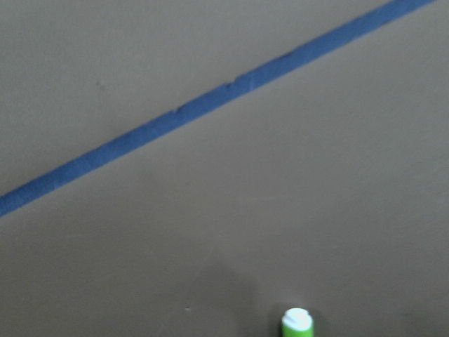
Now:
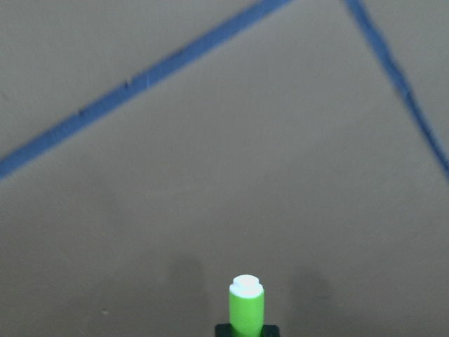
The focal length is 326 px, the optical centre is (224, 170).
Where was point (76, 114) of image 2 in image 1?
[175, 111]
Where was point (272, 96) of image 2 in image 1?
[378, 110]
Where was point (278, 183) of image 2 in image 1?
[371, 201]
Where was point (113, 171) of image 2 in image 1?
[207, 174]
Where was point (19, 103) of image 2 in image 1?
[116, 95]
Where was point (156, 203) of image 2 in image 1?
[247, 209]
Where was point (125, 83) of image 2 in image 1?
[228, 83]
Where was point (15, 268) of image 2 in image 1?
[104, 260]
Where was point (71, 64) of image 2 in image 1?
[173, 59]
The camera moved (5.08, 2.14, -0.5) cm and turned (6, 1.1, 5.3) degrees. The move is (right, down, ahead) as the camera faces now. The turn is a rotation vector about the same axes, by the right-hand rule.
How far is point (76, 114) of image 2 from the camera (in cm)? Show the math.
Same point in image 1: (175, 111)
Lens distortion: small
Without the rotation = (175, 111) rotated by (-6, -1.1, -5.3) degrees = (166, 151)
Shift in x = 166 - 76 = 90 px
Pixels from centre = 166 - 224 = -58 px
Depth = (focal length * move right - pixels from centre * move ahead) / shift = (326 * 5.08 - (-58) * (-0.5)) / 90 = (1656.08 - 29) / 90 = 1627.08 / 90 = 18.1 cm
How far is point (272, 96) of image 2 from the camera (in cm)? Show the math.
Same point in image 1: (378, 110)
Lens distortion: small
Without the rotation = (378, 110) rotated by (-6, -1.1, -5.3) degrees = (364, 132)
Shift in x = 364 - 272 = 92 px
Pixels from centre = 364 - 224 = 140 px
Depth = (focal length * move right - pixels from centre * move ahead) / shift = (326 * 5.08 - 140 * (-0.5)) / 92 = (1656.08 - (-70)) / 92 = 1726.08 / 92 = 18.8 cm
